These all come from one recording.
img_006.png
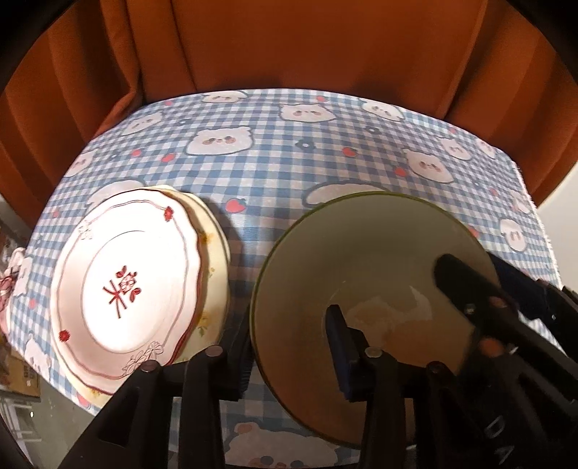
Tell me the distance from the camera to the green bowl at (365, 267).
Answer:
About 13.5 centimeters
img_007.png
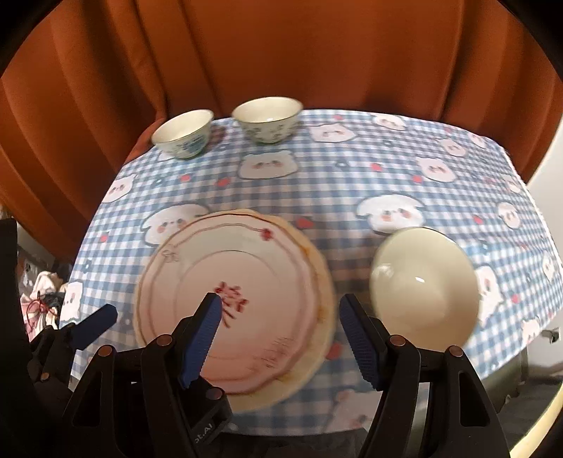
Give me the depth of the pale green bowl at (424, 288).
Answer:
About 20.6 centimeters
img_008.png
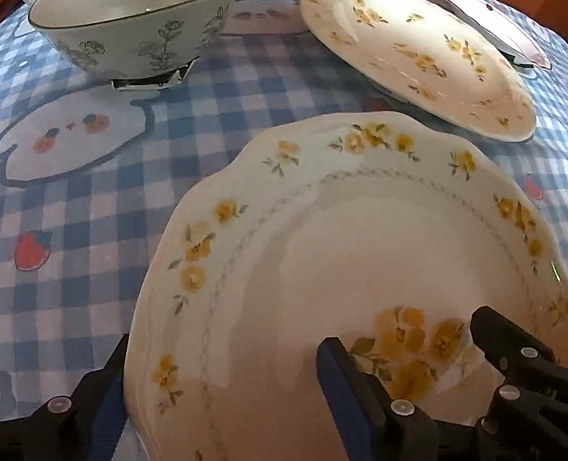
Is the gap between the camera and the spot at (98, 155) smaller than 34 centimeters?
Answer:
Yes
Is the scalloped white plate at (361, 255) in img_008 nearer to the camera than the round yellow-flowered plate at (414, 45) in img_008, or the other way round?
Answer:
The scalloped white plate
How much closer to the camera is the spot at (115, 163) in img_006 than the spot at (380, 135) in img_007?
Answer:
13.3 centimeters
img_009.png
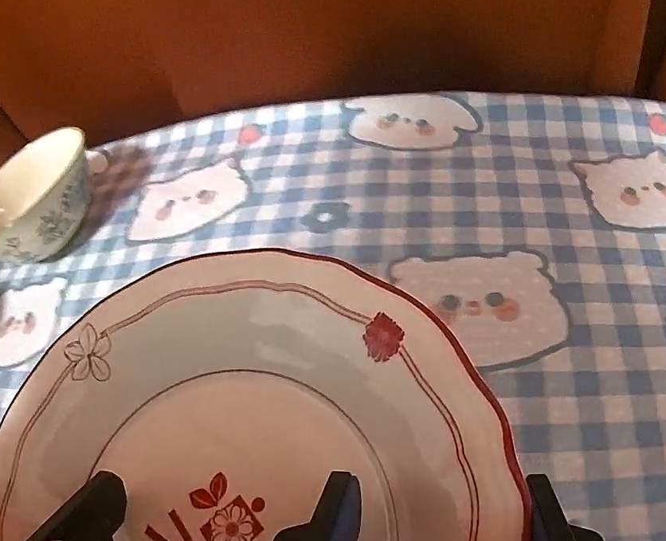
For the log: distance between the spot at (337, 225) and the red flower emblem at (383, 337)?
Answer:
About 19.5 centimeters
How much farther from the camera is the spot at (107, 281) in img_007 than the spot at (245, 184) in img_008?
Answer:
13.2 centimeters
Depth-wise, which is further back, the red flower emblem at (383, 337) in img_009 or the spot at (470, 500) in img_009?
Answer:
The red flower emblem at (383, 337) in img_009
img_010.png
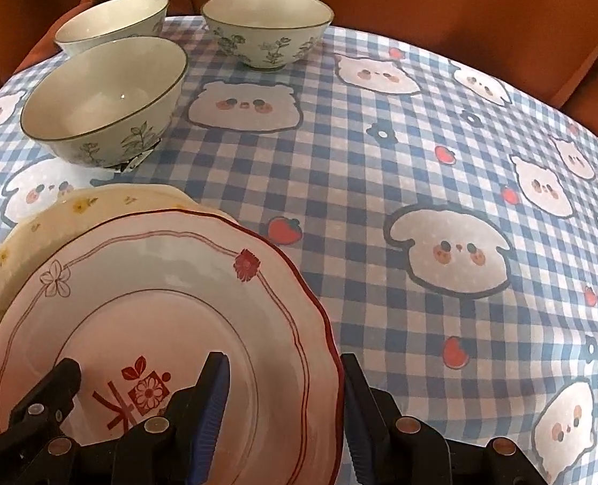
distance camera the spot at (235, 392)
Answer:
About 12.4 centimeters
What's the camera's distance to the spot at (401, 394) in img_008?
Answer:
About 12.4 centimeters
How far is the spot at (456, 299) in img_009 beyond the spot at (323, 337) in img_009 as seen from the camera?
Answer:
About 12.3 centimeters
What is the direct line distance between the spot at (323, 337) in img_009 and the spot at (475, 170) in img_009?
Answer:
About 23.3 centimeters
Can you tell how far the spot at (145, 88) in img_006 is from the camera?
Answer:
About 32.8 centimeters
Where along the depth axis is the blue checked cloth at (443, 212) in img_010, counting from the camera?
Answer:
About 25.5 centimeters
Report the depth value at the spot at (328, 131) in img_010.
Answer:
About 27.9 centimeters
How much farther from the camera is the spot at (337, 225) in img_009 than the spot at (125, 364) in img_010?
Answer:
18.9 centimeters
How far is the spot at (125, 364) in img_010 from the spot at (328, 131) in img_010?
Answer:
About 23.9 centimeters
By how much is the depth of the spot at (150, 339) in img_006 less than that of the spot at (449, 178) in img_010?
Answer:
14.3 centimeters
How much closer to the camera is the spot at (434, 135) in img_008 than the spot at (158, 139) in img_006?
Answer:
14.8 centimeters
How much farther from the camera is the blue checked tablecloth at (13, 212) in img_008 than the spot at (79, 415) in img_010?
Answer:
2.2 centimeters
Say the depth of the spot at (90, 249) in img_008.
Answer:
About 13.7 centimeters
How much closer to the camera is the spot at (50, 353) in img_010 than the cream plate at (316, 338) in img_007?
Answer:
4.3 centimeters
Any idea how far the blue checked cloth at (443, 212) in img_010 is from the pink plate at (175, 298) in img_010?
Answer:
About 21.5 centimeters
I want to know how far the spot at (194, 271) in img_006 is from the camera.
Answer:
About 13.9 centimeters
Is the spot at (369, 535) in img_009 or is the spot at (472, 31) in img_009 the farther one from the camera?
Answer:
The spot at (472, 31) in img_009
